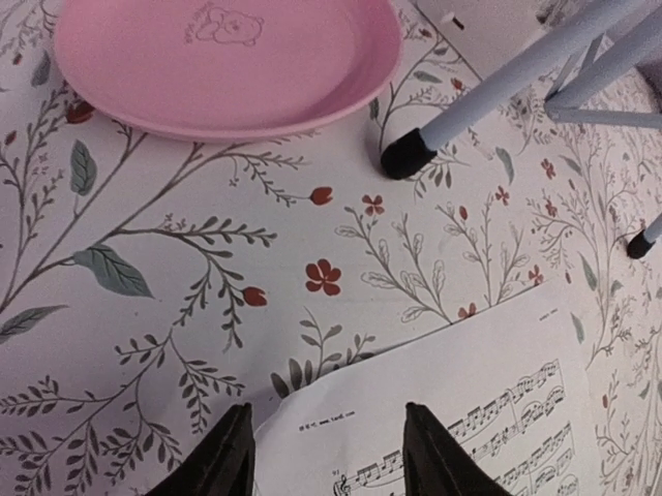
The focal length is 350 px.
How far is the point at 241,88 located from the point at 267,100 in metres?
0.015

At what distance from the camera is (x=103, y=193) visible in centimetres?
13.6

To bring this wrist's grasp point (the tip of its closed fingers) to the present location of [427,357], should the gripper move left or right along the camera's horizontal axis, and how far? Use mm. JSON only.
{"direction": "right", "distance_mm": 47}

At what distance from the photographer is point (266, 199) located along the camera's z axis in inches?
6.17

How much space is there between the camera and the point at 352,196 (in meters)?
0.170

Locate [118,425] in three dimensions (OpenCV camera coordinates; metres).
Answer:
(-0.084, 0.073, 0.111)

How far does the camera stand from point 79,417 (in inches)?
4.18

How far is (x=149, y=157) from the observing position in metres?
0.146

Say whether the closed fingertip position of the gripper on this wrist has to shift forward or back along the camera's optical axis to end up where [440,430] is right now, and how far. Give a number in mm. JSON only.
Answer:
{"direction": "back", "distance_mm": 18}

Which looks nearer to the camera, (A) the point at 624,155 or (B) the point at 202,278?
(B) the point at 202,278

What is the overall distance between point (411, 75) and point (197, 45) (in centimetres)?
13.5

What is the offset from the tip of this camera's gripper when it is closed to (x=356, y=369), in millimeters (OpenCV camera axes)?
(12, 2, 49)

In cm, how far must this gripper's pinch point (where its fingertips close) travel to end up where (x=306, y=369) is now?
4.7

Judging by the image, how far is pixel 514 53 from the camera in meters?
0.213

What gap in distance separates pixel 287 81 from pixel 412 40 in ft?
0.378

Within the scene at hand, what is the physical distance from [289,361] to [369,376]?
0.116 ft

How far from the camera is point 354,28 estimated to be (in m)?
0.202

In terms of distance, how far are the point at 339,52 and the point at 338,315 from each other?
15.3cm

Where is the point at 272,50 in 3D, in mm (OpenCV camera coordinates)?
(-32, -110, 179)

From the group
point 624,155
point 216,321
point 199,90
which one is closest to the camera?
point 216,321

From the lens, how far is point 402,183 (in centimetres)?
18.1

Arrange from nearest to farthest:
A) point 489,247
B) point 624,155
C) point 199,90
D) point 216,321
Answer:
point 216,321 → point 199,90 → point 489,247 → point 624,155

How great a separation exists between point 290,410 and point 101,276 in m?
0.096

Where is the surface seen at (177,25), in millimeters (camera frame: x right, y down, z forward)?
(-88, -127, 166)

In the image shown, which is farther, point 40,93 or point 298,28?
point 298,28

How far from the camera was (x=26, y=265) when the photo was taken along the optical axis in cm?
11.6
